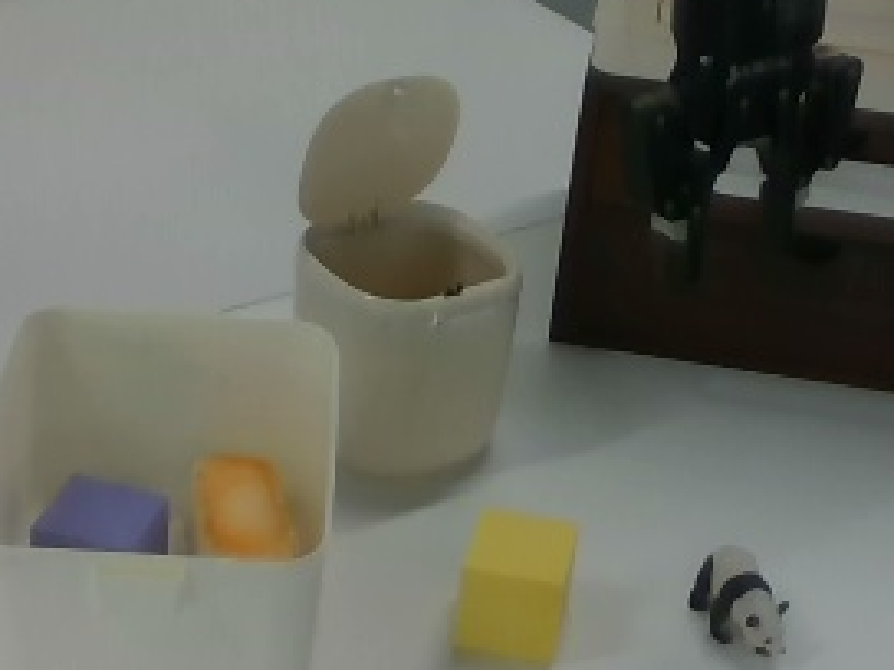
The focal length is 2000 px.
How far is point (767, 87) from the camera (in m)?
0.985
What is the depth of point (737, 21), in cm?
93.9
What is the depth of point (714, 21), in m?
0.944
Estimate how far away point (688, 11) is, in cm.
95.2
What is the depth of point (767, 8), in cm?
93.4
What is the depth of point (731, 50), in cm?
94.6
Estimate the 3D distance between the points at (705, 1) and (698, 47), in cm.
2.3
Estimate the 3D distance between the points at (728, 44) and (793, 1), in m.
0.036
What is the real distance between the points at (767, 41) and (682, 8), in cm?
4.6
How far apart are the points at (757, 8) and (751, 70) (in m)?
0.047
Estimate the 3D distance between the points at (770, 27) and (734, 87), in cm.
4.3
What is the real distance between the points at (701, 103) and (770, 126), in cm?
5.0
